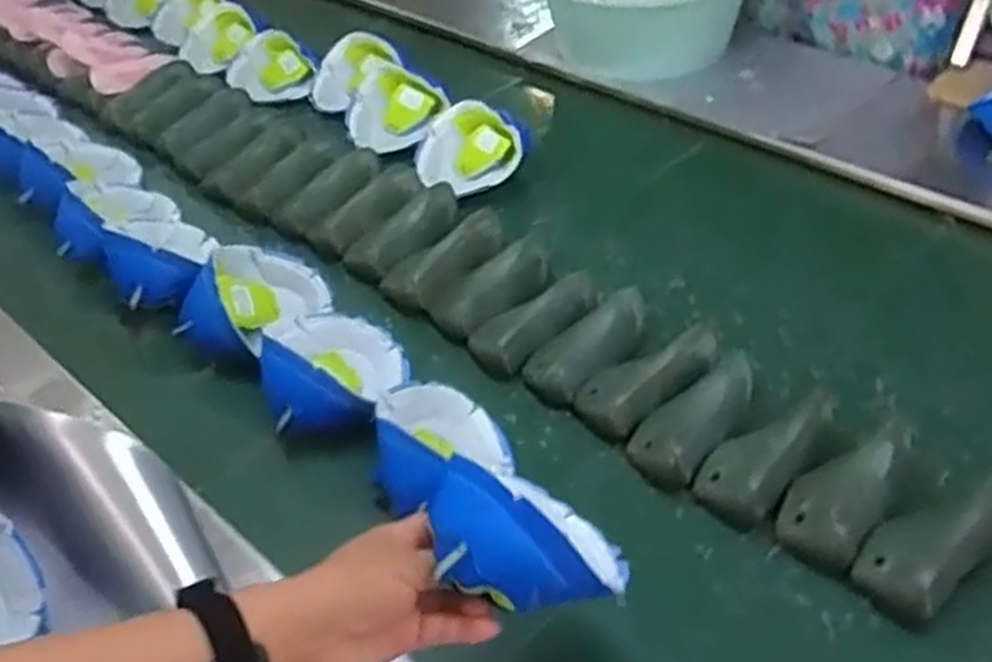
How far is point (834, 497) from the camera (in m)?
0.708
